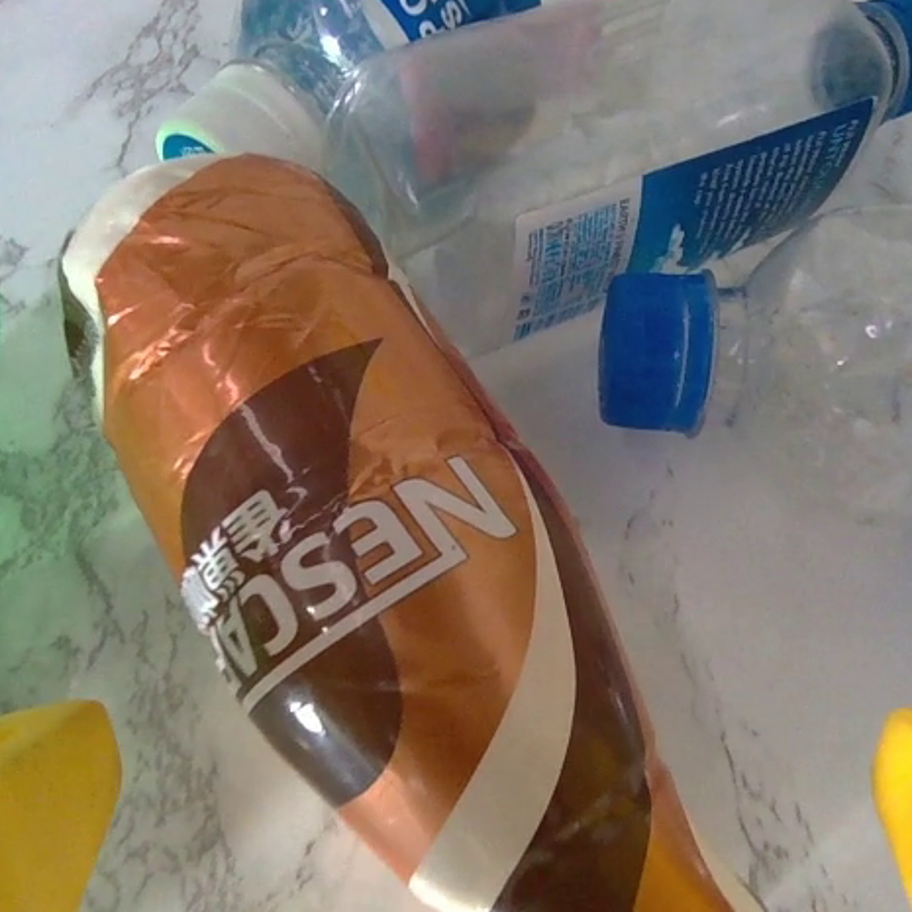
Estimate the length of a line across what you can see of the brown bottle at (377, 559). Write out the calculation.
True size ≈ 4.7 cm
Endpoints: (215, 648), (540, 471)
Size in pixels = √((540 - 215)² + (648 - 471)²) = 370 px
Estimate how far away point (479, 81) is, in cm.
15.3
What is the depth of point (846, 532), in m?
0.160
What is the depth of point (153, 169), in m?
0.111
